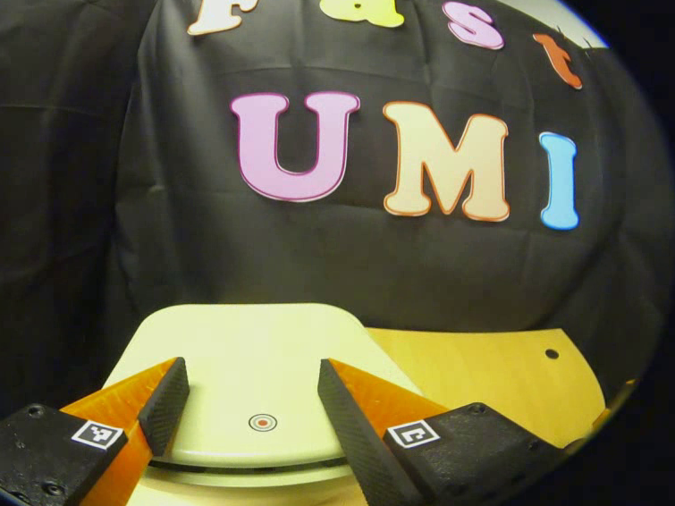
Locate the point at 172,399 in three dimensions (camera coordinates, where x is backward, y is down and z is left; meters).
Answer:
(-0.102, 0.083, 0.072)

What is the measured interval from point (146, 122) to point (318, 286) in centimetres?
70.5

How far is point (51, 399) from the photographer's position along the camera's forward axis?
0.317 m

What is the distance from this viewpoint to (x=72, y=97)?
0.307 meters

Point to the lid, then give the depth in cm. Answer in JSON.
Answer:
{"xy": [254, 378], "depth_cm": 15.6}

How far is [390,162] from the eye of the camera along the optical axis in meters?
0.607

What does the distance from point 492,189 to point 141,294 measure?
1075 mm

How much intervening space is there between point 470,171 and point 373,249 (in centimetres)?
32.8

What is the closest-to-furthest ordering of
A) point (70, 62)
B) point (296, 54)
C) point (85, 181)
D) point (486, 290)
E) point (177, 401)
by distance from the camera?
point (177, 401) < point (70, 62) < point (85, 181) < point (296, 54) < point (486, 290)

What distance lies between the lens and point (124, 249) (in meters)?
0.662

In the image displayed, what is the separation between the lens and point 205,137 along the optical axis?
1.943 feet

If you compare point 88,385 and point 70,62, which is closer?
point 70,62

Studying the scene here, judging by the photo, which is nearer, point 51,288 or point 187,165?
point 51,288

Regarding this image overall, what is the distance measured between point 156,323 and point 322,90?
0.623 meters

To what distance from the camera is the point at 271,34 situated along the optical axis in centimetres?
50.2

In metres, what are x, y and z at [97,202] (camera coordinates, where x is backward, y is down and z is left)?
(-0.504, -0.142, 0.587)

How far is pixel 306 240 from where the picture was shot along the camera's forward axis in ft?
2.222

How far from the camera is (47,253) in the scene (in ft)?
1.149
